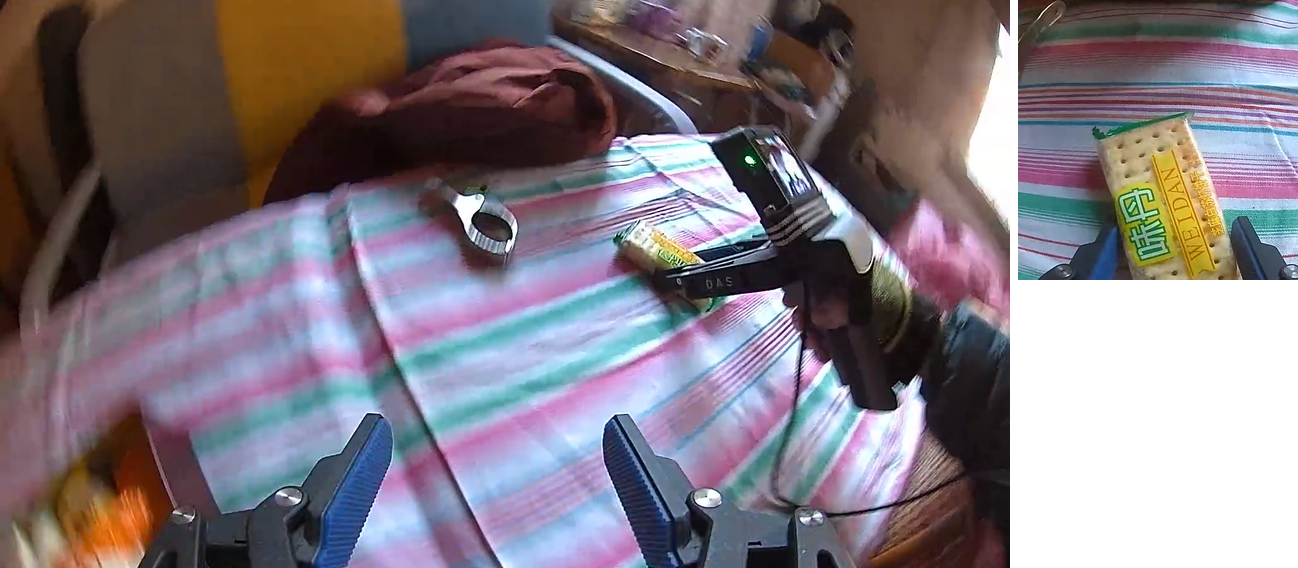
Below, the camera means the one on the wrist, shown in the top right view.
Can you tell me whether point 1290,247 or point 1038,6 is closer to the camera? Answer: Point 1290,247
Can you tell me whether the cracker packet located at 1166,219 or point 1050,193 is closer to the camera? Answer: The cracker packet located at 1166,219
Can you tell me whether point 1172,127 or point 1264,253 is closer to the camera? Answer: Point 1264,253
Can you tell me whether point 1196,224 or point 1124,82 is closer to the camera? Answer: Point 1196,224
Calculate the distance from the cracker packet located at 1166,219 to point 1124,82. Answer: 0.10 m
